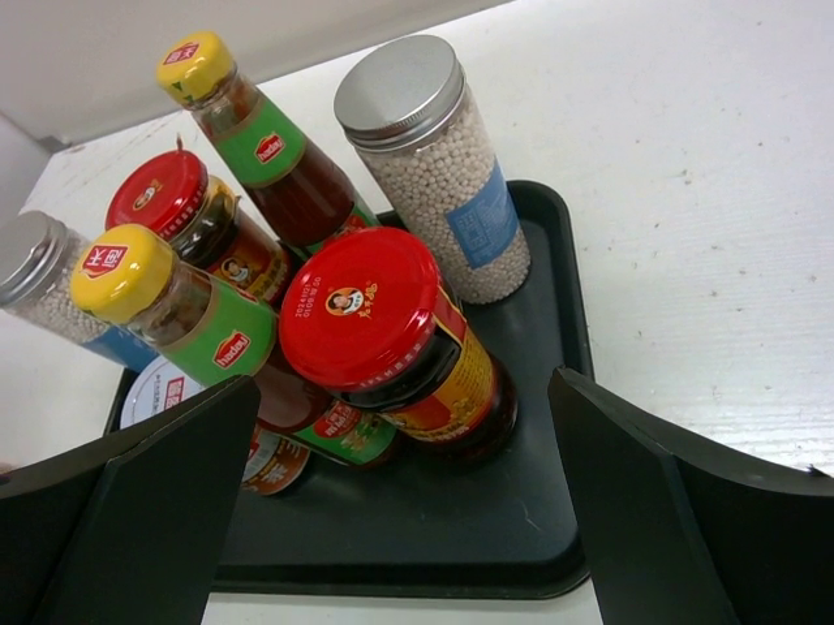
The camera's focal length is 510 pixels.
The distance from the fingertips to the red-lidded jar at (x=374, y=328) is 3 cm.
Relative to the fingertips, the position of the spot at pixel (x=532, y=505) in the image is lower.
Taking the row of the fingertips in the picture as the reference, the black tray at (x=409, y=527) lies below it.
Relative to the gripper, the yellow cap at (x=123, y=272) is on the left.
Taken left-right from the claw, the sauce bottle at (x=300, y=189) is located 5 cm to the left.
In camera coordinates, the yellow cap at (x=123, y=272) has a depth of 16 cm.
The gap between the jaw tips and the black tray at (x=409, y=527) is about 16 cm.
